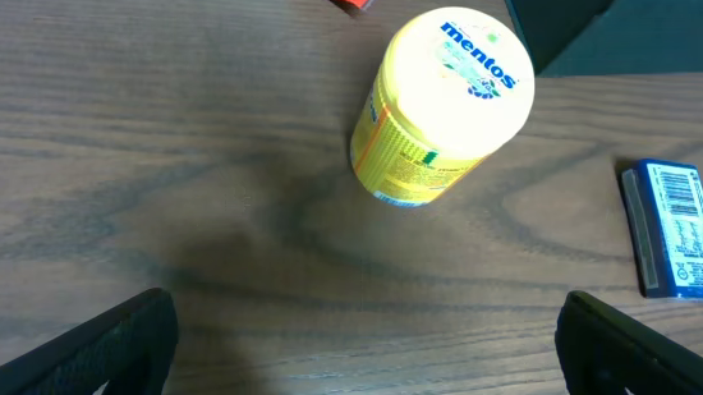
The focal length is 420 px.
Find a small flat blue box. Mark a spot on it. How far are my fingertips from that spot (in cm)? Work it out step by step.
Where the fingertips would meet: at (359, 312), depth ~ 9.5 cm
Small flat blue box: at (678, 229), depth ~ 22.0 cm
Forward = object depth - fingertip depth = 22.0 - 9.5 = 12.5 cm
Right of the fingertips ~ 16.9 cm
Down from the fingertips ~ 0.1 cm
Total distance = sqrt(forward**2 + right**2 + down**2) = sqrt(12.5**2 + 16.9**2 + 0.1**2) = 21.0 cm
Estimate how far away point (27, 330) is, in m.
0.164
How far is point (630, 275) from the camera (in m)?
0.230
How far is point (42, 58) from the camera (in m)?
0.207
